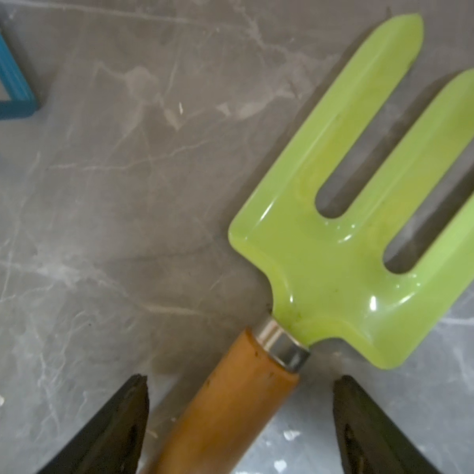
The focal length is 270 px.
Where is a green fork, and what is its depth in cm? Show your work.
Location: (337, 292)
Opposite edges: (241, 209), (415, 348)
Span in pixels = sqrt((415 - 241)^2 + (348 - 209)^2) = 223 px
True span ≈ 7.3 cm
Distance from the camera = focal length * true span / span in pixels = 270 * 7.3 / 223 = 8.8 cm
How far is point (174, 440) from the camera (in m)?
0.088
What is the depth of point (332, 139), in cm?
8.6
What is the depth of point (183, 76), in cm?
9.5
